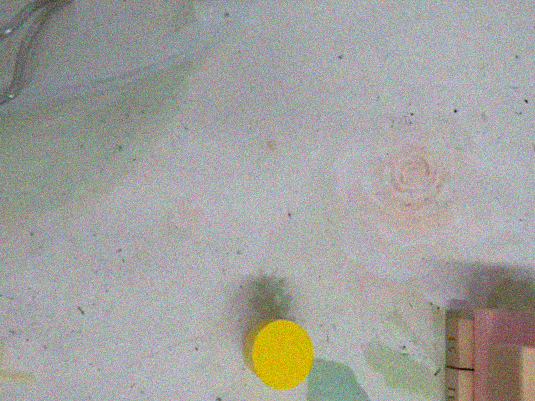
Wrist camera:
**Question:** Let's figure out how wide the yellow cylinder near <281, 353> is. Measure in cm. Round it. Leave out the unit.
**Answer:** 3

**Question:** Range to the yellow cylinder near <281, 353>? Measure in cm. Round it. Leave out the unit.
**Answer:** 26

